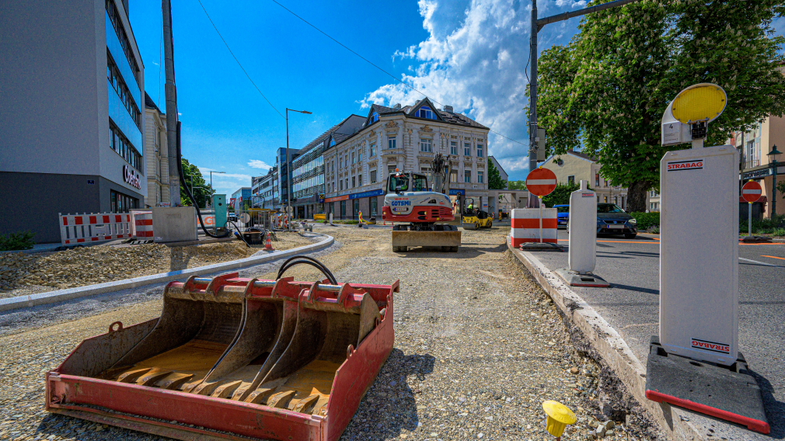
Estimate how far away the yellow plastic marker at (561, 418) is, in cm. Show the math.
Edges: (544, 401), (572, 424)
True size across the line of sight: about 15.6 cm
Size in pixels = sqrt((572 - 544)^2 + (424 - 401)^2) = 36 px
Focal length: about 310 px
Depth = focal length * true size / size in pixels = 310 * 15.6 / 36 = 134.3 cm
